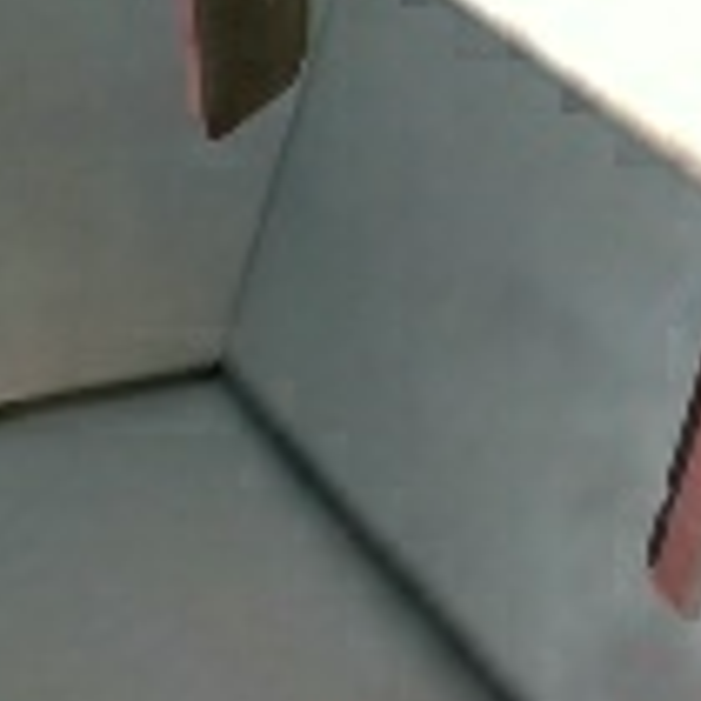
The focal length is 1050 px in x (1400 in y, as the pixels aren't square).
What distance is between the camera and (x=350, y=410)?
49.3 cm

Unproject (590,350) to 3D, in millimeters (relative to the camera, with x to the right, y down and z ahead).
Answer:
(109, 1, 471)

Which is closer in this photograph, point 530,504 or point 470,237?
point 530,504

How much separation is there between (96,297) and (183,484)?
0.255 feet

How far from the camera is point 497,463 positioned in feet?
1.511

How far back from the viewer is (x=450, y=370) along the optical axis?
48.7 cm

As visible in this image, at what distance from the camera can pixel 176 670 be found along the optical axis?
378mm

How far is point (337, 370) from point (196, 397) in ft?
0.231

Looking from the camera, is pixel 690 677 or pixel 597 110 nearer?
pixel 690 677

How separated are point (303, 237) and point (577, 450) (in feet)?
0.559

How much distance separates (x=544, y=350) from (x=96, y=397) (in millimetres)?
206

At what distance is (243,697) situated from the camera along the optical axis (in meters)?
0.380

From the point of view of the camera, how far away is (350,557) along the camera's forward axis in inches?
18.31

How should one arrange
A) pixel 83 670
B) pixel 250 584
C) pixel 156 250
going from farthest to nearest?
pixel 156 250, pixel 250 584, pixel 83 670

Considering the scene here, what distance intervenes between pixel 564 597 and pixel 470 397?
0.086m

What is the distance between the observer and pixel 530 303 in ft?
1.607

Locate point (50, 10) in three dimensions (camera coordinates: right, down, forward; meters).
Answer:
(-0.134, -0.113, 0.486)

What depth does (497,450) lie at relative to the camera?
0.463 metres

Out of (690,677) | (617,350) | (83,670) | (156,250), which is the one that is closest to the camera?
(83,670)

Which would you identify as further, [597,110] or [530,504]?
[597,110]

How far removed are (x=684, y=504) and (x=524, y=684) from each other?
1.033ft

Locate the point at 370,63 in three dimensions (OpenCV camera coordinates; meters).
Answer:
(0.011, -0.114, 0.578)

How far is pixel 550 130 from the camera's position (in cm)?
52.6
